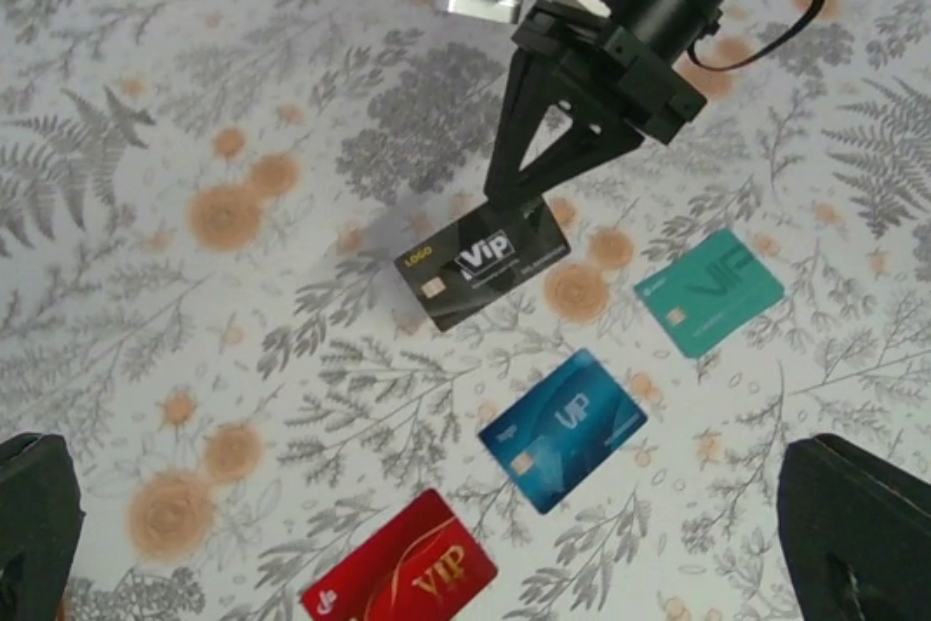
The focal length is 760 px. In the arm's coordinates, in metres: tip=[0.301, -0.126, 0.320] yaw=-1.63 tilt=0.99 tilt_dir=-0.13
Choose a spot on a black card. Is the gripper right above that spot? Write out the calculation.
Black card: at (486, 253)
Where the gripper would land: (365, 615)
Error right in the image ≈ 0.057 m
Error up in the image ≈ 0.169 m
Image right, in the arm's axes = (cos(yaw), sin(yaw)) = (cos(-1.63), sin(-1.63)) = (-0.059, -0.998)
Image up, in the arm's axes = (-sin(yaw), cos(yaw)) = (0.998, -0.059)
Move = error right × image right + error up × image up = 0.057 × (-0.059, -0.998) + 0.169 × (0.998, -0.059) = (0.165, -0.067) m
Goal = tip + move = (0.301, -0.126) + (0.165, -0.067) = (0.466, -0.193) m
Length of the move = √(0.165² + (-0.067)²) = 0.178 m
Lined up (within 0.02 m)? 0.178 ≥ 0.02, so no
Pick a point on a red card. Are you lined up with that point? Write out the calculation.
Red card: at (409, 578)
Where the gripper would land: (365, 615)
Error right in the image ≈ 0.021 m
Error up in the image ≈ 0.017 m
Image right, in the arm's axes = (cos(yaw), sin(yaw)) = (cos(-1.63), sin(-1.63)) = (-0.059, -0.998)
Image up, in the arm's axes = (-sin(yaw), cos(yaw)) = (0.998, -0.059)
Move = error right × image right + error up × image up = 0.021 × (-0.059, -0.998) + 0.017 × (0.998, -0.059) = (0.016, -0.022) m
Goal = tip + move = (0.301, -0.126) + (0.016, -0.022) = (0.317, -0.148) m
Length of the move = √(0.016² + (-0.022)²) = 0.027 m
Lined up (within 0.02 m)? 0.027 ≥ 0.02, so no
